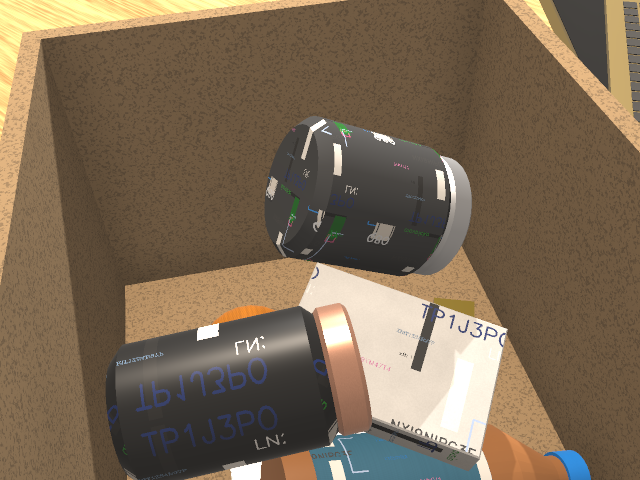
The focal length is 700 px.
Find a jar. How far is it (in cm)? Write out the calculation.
Location: (236, 393)
Edges: (108, 422), (362, 366)
Size in pixels = √((362 - 108)² + (422 - 366)²) = 260 px
Real size ≈ 10.6 cm
Depth = focal length · real size / size in pixels = 700 · 10.6 / 260 = 28.5 cm
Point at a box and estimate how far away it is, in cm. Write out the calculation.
Location: (418, 365)
Edges: (371, 433), (418, 298)
Size in pixels = √((418 - 371)² + (433 - 298)²) = 143 px
Real size ≈ 7.7 cm
Depth = focal length · real size / size in pixels = 700 · 7.7 / 143 = 37.7 cm
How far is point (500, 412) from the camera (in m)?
0.467
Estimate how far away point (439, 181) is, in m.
0.378
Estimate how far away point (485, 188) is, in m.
0.506
